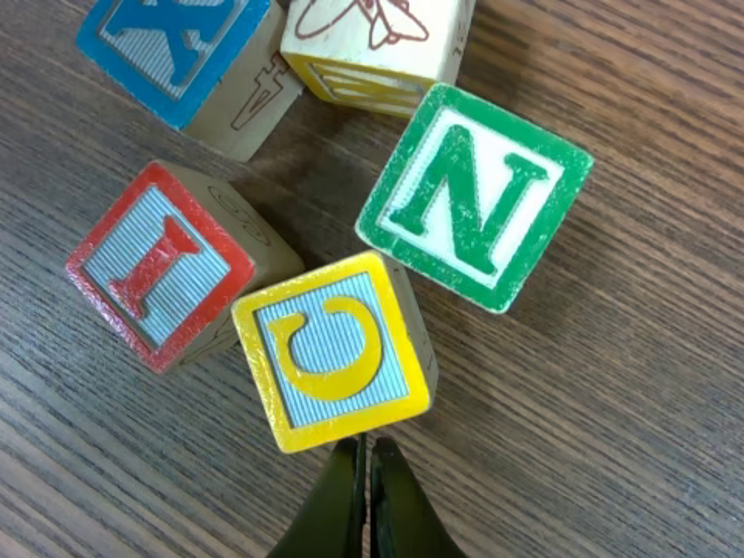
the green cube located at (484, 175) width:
2.9 centimeters
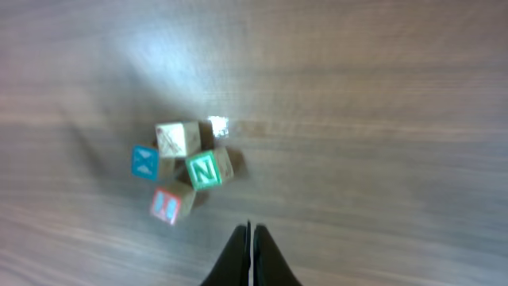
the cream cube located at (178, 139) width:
3.9 centimeters
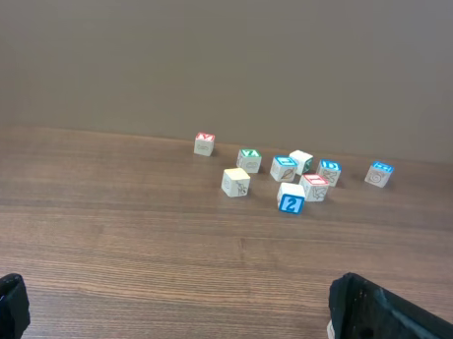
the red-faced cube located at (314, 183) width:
3.5 centimeters
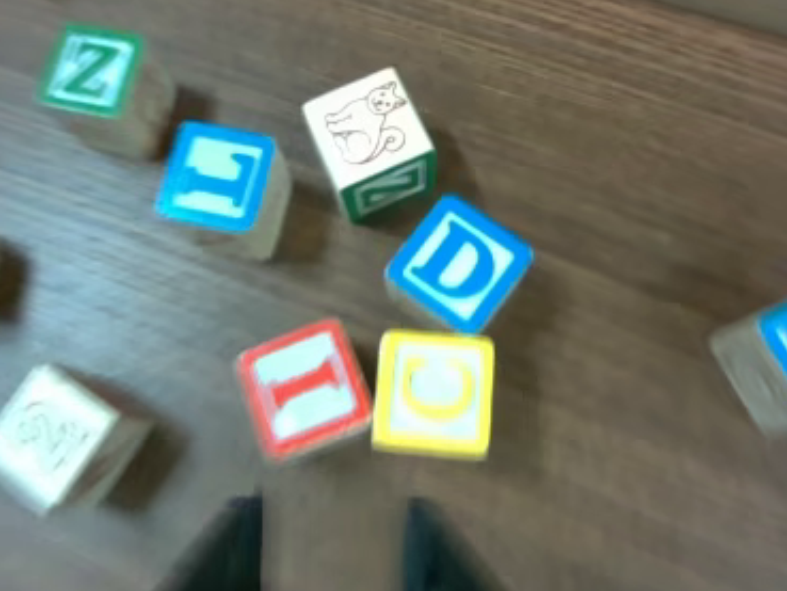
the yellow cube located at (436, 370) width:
3.0 centimeters
